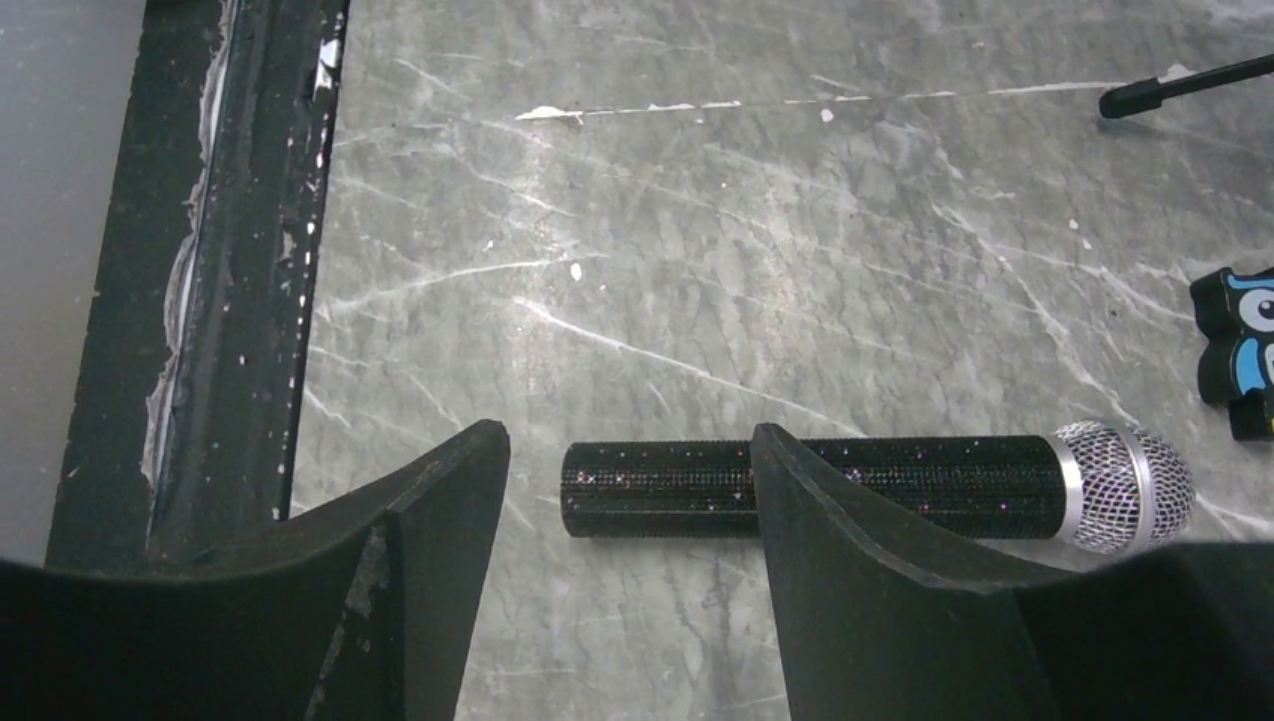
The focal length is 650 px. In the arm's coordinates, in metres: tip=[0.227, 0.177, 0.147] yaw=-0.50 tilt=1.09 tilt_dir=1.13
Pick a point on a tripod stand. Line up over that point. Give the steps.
Tripod stand: pixel (1135, 98)
Spot straight below the gripper: (665, 466)
Error right in the picture ≈ 0.206 m
Error up in the picture ≈ 0.159 m
Picture right, in the arm's axes = (cos(yaw), sin(yaw)) = (cos(-0.50), sin(-0.50)) = (0.878, -0.479)
Picture up, in the arm's axes = (-sin(yaw), cos(yaw)) = (0.479, 0.878)
Move = error right × picture right + error up × picture up = 0.206 × (0.878, -0.479) + 0.159 × (0.479, 0.878) = (0.257, 0.041) m
Target = tip + move = (0.227, 0.177) + (0.257, 0.041) = (0.484, 0.218) m
Length of the move = √(0.257² + 0.041²) = 0.260 m
Already lined up (within 0.02 m)? 0.260 ≥ 0.02, so no
